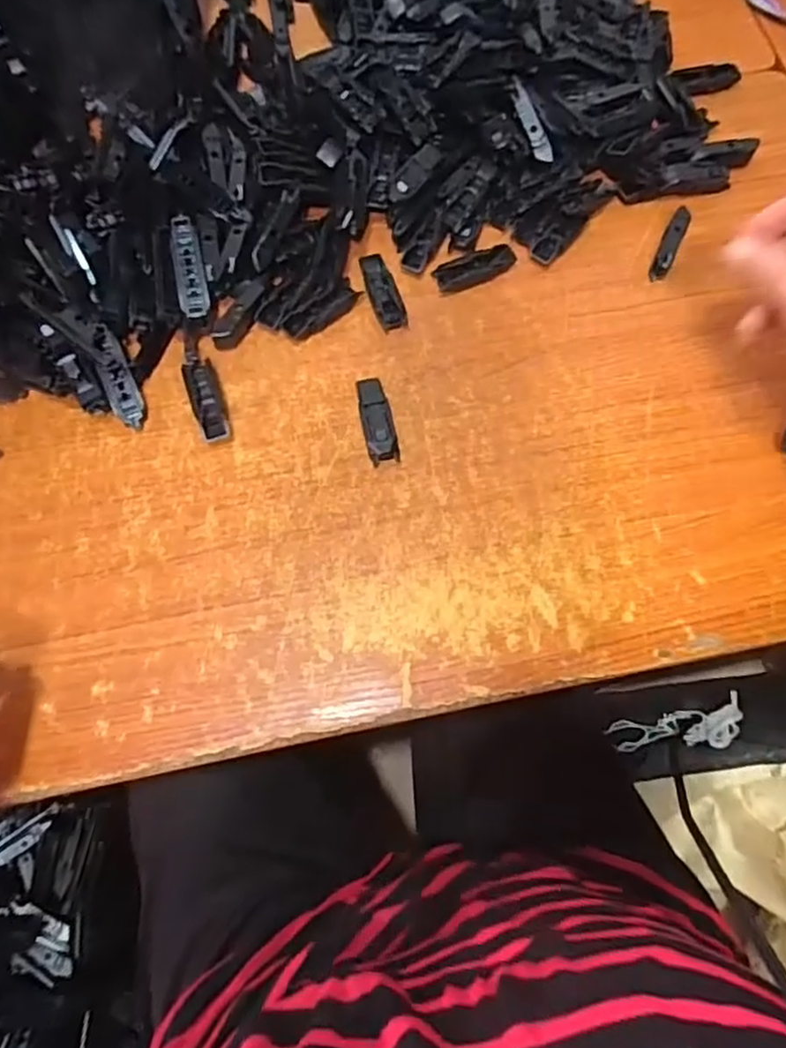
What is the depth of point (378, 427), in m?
0.453
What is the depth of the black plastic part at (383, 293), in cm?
50.1
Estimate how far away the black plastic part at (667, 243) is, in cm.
51.5
